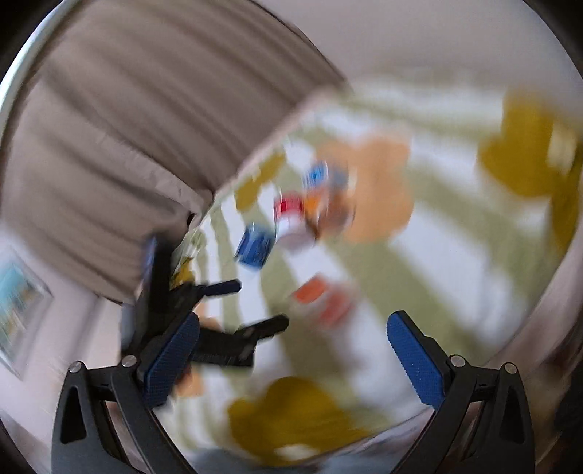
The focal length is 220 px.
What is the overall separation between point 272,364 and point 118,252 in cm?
121.8

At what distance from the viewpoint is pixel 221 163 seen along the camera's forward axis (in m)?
1.052

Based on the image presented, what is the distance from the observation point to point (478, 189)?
183 millimetres

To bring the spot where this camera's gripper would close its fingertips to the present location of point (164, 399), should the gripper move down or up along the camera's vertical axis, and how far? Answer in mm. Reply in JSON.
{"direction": "down", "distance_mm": 25}

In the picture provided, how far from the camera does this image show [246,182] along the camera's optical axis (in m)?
0.693

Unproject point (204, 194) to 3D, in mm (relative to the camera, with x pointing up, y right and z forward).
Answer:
(242, -383, 940)

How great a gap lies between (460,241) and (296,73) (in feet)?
3.521

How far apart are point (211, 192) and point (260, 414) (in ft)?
3.157

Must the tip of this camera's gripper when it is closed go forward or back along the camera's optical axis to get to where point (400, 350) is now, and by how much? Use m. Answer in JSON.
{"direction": "back", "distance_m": 0.036}

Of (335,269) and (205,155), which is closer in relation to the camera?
(335,269)

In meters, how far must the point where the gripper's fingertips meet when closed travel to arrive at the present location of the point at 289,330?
0.208

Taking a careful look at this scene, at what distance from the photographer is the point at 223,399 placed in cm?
33.8

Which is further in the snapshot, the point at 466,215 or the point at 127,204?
the point at 127,204

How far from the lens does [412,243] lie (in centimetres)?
23.5

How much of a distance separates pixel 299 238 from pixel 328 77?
1013 millimetres

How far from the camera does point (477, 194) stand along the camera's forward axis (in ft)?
0.600

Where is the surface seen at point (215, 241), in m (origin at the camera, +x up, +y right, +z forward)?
(0.023, -0.250, 0.725)

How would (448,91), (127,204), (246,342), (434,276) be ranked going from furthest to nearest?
(127,204) > (448,91) > (434,276) > (246,342)

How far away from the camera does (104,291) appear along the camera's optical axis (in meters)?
1.088

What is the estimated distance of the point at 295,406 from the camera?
24.5cm

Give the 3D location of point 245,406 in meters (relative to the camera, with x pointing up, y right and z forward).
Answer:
(-0.262, -0.073, 0.297)

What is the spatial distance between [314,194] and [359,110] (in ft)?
0.824

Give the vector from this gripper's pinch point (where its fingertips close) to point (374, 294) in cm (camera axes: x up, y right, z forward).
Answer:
(-1.8, 9.9, 11.9)

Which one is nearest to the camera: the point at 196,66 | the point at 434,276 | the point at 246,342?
the point at 246,342

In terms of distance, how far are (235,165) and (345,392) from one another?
1.103 metres

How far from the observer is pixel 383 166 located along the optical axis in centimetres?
31.1

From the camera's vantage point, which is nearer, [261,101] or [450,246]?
[450,246]
